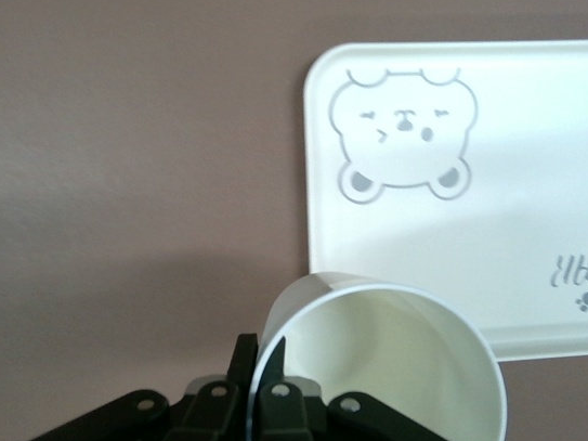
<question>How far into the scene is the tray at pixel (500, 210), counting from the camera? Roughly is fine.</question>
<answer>301 millimeters.</answer>
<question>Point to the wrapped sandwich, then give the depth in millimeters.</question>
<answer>No wrapped sandwich visible.</answer>
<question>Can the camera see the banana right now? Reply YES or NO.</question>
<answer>NO.</answer>
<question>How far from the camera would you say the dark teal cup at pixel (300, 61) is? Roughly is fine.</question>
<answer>Dark teal cup not visible.</answer>
